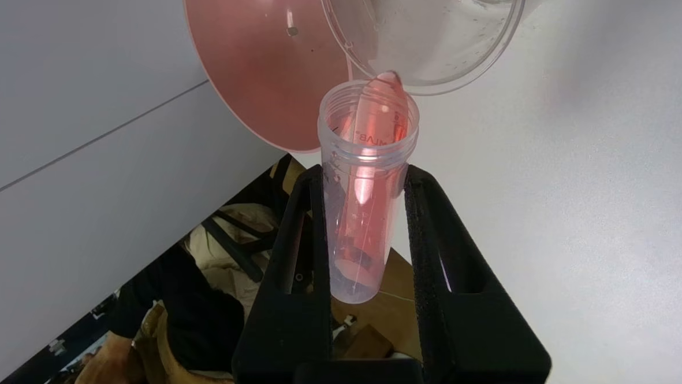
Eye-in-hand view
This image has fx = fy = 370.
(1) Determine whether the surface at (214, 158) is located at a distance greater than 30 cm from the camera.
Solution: yes
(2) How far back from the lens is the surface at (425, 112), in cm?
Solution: around 29.0 cm
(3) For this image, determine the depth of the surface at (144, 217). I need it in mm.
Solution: around 570 mm
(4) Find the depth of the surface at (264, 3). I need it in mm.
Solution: around 288 mm
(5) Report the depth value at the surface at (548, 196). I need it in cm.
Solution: around 26.6 cm
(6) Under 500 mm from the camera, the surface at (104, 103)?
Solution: yes
